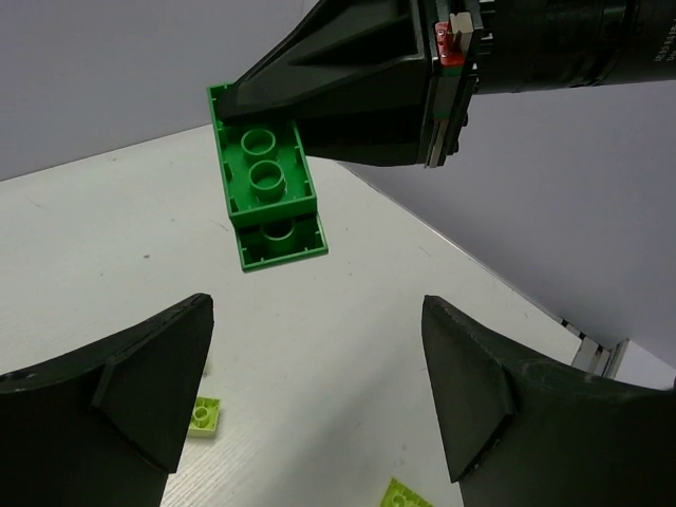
(1) Quick one: is the dark green square lego at 268,187 leftward of the tool tip?
Solution: yes
(2) How far does the TCP still need to travel forward to reach the level of the dark green square lego at 268,187? A rough figure will do.
Solution: 3 centimetres
